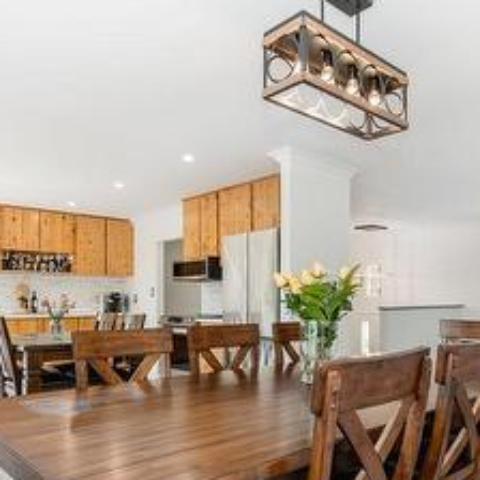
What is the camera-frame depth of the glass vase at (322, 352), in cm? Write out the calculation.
Edges: (315, 320), (312, 383)
Physical span across the view ≈ 28.2 cm
Span in pixels = √((315 - 312)² + (383 - 320)²) = 63 px
Focal length ≈ 490 px
Depth = focal length × physical span / span in pixels = 490 × 28.2 / 63 = 219.3 cm
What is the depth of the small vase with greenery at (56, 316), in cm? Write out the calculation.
Edges: (60, 294), (60, 334)
Physical span across the view ≈ 38.4 cm
Span in pixels = 334 - 294 = 40 px
Depth = focal length × physical span / span in pixels = 490 × 38.4 / 40 = 470.4 cm
